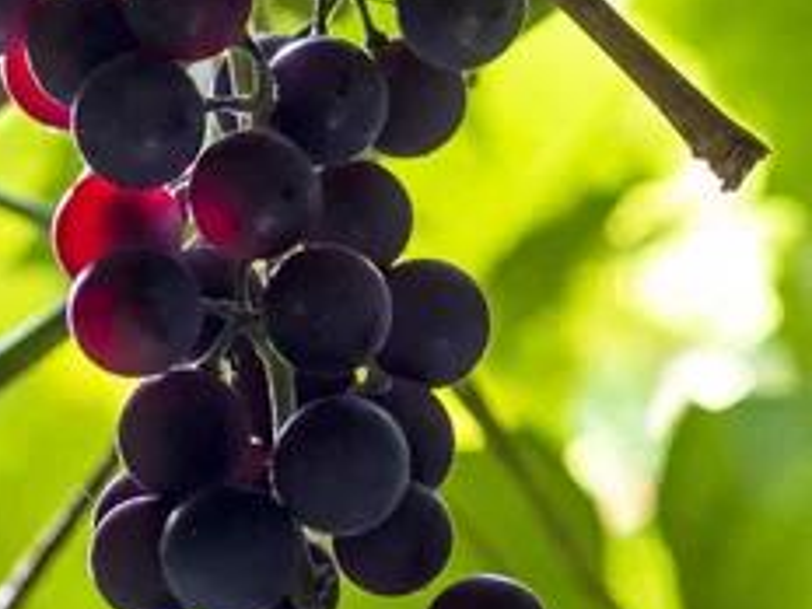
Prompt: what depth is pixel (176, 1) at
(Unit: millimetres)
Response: The range from the camera to pixel (176, 1) is 390 millimetres.

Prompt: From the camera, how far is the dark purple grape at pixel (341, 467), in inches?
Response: The z-distance from the camera to the dark purple grape at pixel (341, 467) is 15.2 inches.

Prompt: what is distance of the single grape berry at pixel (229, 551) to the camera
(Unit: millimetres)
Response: The camera sees the single grape berry at pixel (229, 551) at a depth of 384 millimetres.

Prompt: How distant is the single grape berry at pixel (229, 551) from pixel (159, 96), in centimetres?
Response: Pixel (159, 96) and the single grape berry at pixel (229, 551) are 5.1 centimetres apart.

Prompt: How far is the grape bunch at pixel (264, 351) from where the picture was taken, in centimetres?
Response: Seen from the camera, the grape bunch at pixel (264, 351) lies at a depth of 40.9 centimetres.

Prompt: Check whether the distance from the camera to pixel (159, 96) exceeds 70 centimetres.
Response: no

